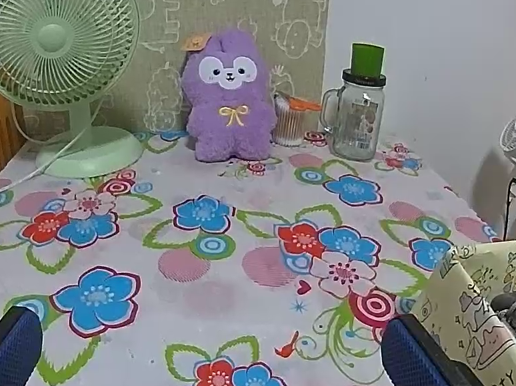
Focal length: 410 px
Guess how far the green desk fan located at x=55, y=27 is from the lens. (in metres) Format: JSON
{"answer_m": 0.43}

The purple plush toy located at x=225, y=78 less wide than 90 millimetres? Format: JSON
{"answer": false}

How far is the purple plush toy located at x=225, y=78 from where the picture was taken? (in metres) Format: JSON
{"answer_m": 0.61}

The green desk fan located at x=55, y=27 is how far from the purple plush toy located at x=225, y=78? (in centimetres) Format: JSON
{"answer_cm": 27}

